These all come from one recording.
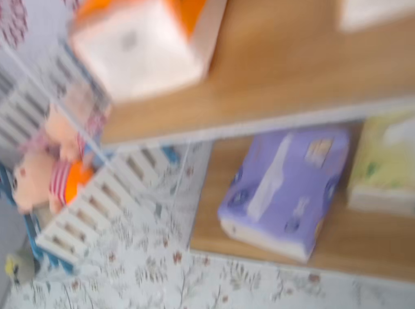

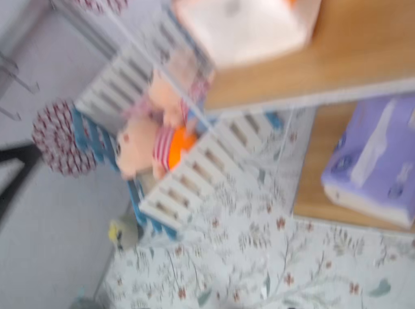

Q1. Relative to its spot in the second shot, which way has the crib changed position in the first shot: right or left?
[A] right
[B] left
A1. B

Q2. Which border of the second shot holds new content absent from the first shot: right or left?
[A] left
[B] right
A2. A

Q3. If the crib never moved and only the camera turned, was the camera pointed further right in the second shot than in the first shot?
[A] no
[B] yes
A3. A

